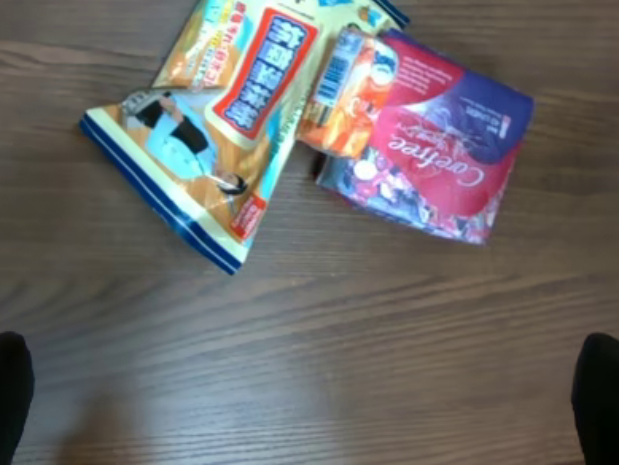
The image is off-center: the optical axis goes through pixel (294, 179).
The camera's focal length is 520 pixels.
Operator: Measured from the camera, what are the coordinates of the small orange packet along x right, y down, z forward? Please use cm.
Robot: 3.8, -5.9, 31.0
